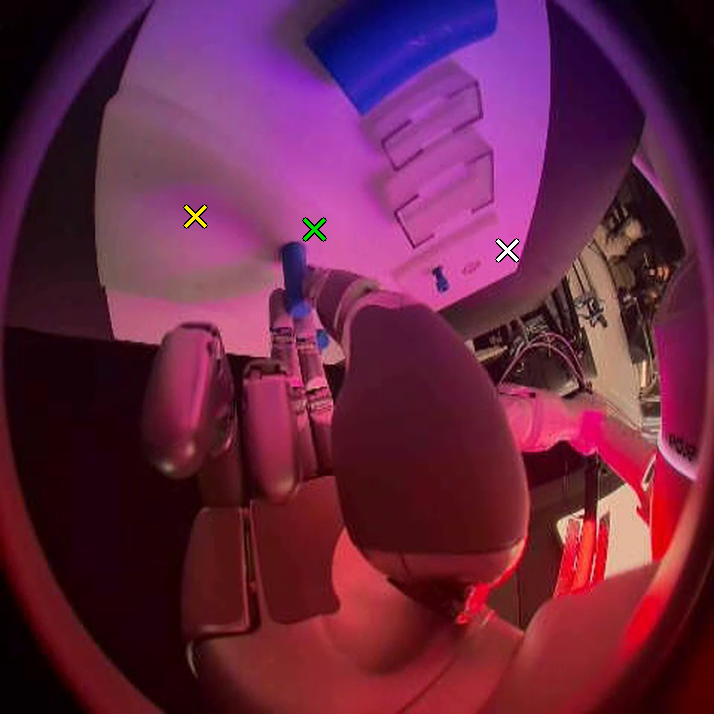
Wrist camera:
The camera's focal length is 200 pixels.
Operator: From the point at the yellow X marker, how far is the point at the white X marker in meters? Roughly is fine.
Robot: 0.30 metres
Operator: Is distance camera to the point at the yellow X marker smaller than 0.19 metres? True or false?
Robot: true
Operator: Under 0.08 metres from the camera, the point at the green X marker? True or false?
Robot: false
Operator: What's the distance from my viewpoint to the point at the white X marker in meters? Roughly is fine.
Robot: About 0.19 metres from the camera.
